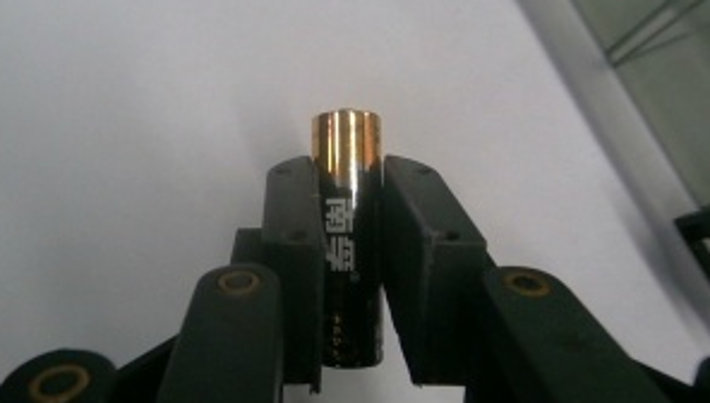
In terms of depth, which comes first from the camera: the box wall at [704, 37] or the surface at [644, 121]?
the box wall at [704, 37]
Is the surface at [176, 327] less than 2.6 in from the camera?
no
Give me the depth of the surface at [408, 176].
95 mm
